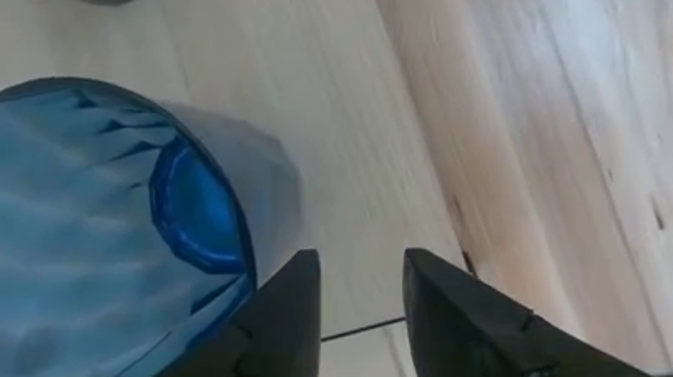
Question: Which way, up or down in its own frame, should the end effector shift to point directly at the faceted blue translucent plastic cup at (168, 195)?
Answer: Down

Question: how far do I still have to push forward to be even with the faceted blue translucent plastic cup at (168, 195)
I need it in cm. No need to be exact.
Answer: 12 cm

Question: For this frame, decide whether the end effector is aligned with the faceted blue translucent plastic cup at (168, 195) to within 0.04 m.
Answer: Nope

